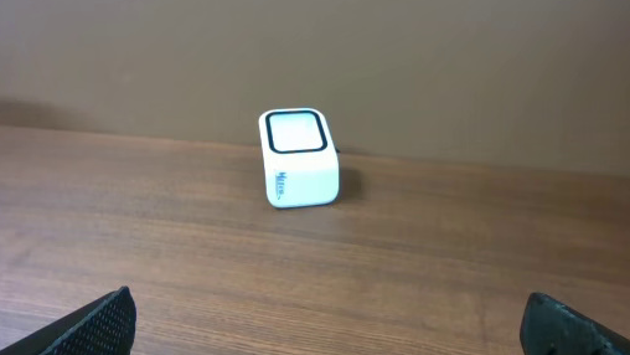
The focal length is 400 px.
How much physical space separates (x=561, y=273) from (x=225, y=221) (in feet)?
1.163

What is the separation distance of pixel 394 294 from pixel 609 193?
366 mm

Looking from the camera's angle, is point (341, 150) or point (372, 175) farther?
point (341, 150)

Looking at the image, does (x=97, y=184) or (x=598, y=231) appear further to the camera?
(x=97, y=184)

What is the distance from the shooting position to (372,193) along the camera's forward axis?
52.1cm

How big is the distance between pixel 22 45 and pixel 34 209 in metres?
0.351

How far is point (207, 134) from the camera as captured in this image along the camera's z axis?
678 millimetres

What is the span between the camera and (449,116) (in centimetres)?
57.5

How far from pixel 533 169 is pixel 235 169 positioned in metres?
0.439

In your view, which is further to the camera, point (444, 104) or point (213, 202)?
point (444, 104)

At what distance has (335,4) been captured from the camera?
1.766ft

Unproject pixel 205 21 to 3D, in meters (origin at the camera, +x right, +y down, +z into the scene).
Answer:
(-0.161, -0.229, 0.589)

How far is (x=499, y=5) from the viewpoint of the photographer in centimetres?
49.6

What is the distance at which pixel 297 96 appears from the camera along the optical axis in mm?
612

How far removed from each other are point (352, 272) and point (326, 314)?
0.191 ft

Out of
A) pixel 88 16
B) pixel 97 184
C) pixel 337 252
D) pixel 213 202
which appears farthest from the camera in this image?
pixel 88 16

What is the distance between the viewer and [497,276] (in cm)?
37.9

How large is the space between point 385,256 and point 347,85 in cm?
28.2

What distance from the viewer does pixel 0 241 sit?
1.426 feet

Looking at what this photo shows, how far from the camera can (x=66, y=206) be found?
498 millimetres

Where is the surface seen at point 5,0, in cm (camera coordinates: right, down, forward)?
(-49.3, -28.3, 64.4)

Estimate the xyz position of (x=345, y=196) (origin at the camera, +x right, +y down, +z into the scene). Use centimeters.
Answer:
(4.0, 2.4, 51.5)

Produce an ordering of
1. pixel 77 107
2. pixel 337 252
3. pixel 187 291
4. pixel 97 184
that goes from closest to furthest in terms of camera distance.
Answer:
pixel 187 291 → pixel 337 252 → pixel 97 184 → pixel 77 107
